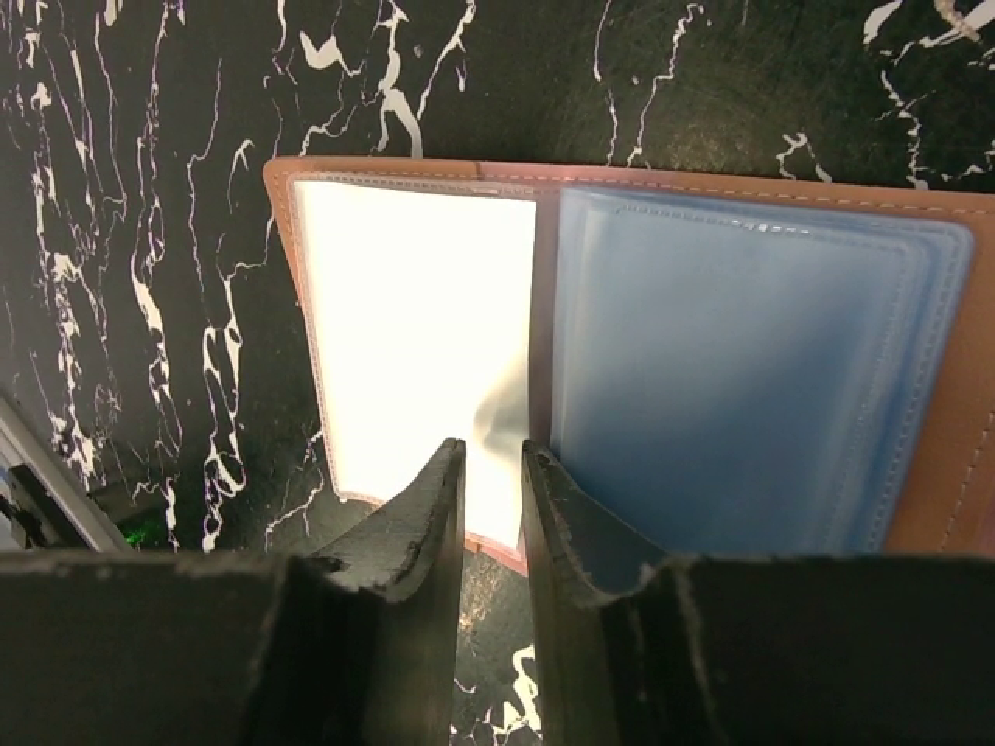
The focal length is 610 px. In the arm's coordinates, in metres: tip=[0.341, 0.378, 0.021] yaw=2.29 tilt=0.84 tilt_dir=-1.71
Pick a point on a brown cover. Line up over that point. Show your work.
Brown cover: at (944, 513)
Where the gripper would land: (504, 454)
Gap right in the image ≈ 0.089 m
Gap up in the image ≈ 0.010 m (as if seen from straight overhead; perspective puts the point's pixel below the landing spot)
Image right, in the arm's axes = (cos(yaw), sin(yaw)) = (cos(2.29), sin(2.29)) = (-0.659, 0.752)
Image up, in the arm's axes = (-sin(yaw), cos(yaw)) = (-0.752, -0.659)
Move = gap right · image right + gap up · image up = 0.089 · (-0.659, 0.752) + 0.010 · (-0.752, -0.659) = (-0.066, 0.060) m
New position = tip + move = (0.341, 0.378) + (-0.066, 0.060) = (0.275, 0.438) m
Distance to move = √((-0.066)² + 0.060²) = 0.089 m
Already lined up (within 0.02 m)? 0.089 ≥ 0.02, so no
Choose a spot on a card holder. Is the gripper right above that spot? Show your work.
Card holder: at (748, 350)
Where the gripper would land: (504, 454)
Gap right in the image ≈ 0.057 m
Gap up in the image ≈ 0.034 m
Image right, in the arm's axes = (cos(yaw), sin(yaw)) = (cos(2.29), sin(2.29)) = (-0.659, 0.752)
Image up, in the arm's axes = (-sin(yaw), cos(yaw)) = (-0.752, -0.659)
Move = gap right · image right + gap up · image up = 0.057 · (-0.659, 0.752) + 0.034 · (-0.752, -0.659) = (-0.063, 0.020) m
New position = tip + move = (0.341, 0.378) + (-0.063, 0.020) = (0.278, 0.398) m
Distance to move = √((-0.063)² + 0.020²) = 0.066 m
Lined up (within 0.02 m)? 0.066 ≥ 0.02, so no
